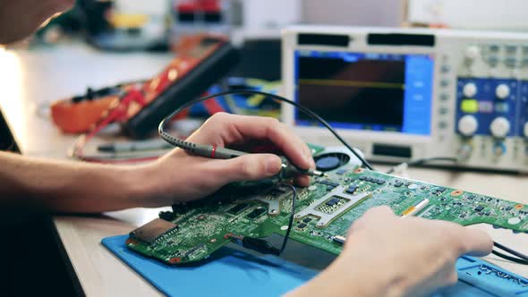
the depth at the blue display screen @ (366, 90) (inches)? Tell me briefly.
39.0 in, roughly.
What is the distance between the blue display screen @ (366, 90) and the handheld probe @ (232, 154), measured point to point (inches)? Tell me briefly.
About 9.0 in, straight-line.
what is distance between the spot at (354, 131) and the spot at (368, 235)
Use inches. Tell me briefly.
They're about 13.4 in apart.
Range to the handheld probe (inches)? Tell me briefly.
Close to 32.4 in.
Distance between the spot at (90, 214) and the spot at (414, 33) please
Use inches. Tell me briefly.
Roughly 15.0 in in a straight line.
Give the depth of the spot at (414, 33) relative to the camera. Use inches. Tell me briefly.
Roughly 37.9 in from the viewpoint.
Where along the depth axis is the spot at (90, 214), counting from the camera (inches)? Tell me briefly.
That's 34.2 in.
